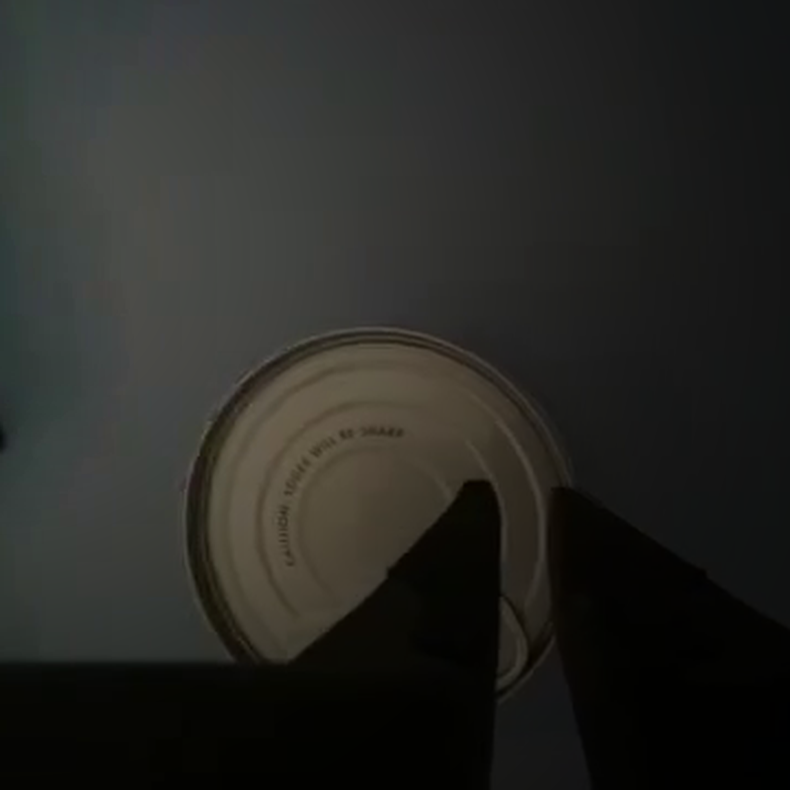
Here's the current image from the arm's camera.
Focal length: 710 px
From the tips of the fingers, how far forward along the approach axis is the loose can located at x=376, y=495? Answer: Around 36 mm forward.
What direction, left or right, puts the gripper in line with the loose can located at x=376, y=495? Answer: Left, as far as I can tell.
